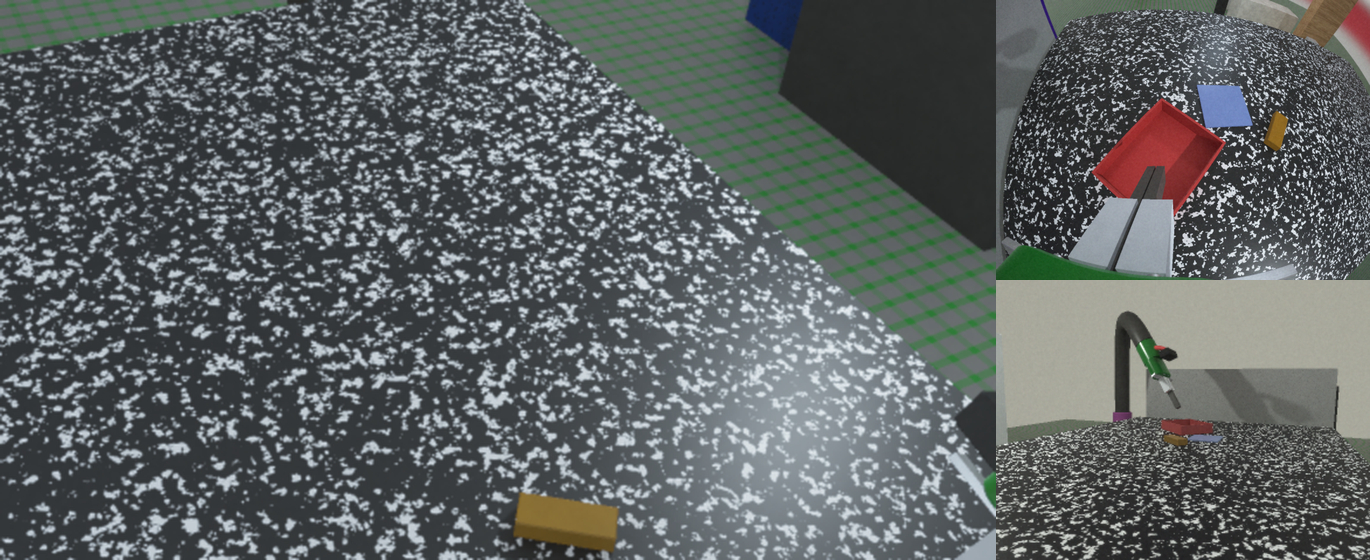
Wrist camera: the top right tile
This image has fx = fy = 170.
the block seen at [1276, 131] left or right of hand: Right.
